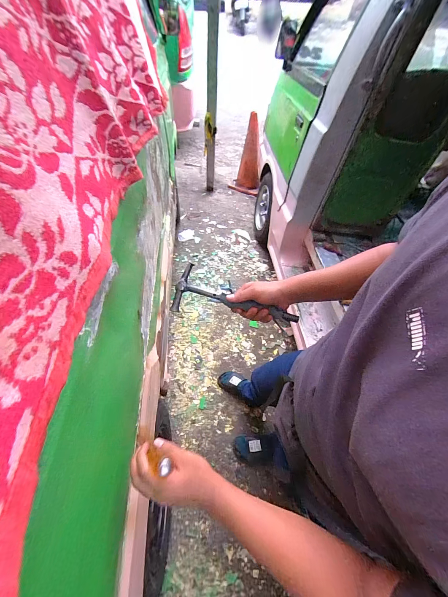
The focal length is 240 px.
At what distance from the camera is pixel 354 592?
0.257 meters

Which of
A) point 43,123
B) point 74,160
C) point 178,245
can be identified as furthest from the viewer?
point 178,245

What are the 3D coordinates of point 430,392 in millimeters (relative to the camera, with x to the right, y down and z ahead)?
(152, 69, 181)

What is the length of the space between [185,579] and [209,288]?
4.365 feet

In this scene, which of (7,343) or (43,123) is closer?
(7,343)

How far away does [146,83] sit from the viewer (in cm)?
75.8

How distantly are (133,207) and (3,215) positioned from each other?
391mm

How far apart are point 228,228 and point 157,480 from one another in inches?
74.07

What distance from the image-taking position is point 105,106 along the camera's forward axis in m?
0.411

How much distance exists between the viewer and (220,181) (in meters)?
2.451

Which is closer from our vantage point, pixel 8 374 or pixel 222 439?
pixel 8 374

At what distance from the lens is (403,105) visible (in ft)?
3.116

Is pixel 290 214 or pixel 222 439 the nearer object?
pixel 222 439

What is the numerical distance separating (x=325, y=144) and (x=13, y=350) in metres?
1.276

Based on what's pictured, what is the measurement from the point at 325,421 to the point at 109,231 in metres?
0.416

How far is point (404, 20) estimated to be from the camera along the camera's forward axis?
75.9 cm

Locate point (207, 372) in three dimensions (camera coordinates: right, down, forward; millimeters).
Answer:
(-91, 400, 1329)

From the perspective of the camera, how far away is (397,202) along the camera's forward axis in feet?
4.027

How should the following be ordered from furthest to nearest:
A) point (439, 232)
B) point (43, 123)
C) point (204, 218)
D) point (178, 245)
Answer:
point (204, 218) → point (178, 245) → point (43, 123) → point (439, 232)

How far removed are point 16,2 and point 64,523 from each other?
2.279 feet

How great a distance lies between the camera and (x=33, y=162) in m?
0.250

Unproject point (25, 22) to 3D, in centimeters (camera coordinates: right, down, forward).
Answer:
(-22.5, -31.3, 27.6)

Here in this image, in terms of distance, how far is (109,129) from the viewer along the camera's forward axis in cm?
42.1
